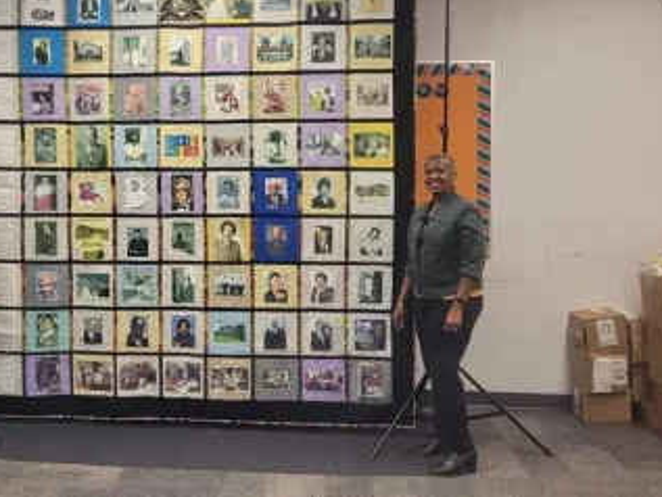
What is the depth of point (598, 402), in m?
4.230
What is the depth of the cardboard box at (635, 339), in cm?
419.1
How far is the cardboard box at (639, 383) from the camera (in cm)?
422.5
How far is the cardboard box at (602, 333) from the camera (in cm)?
417.6
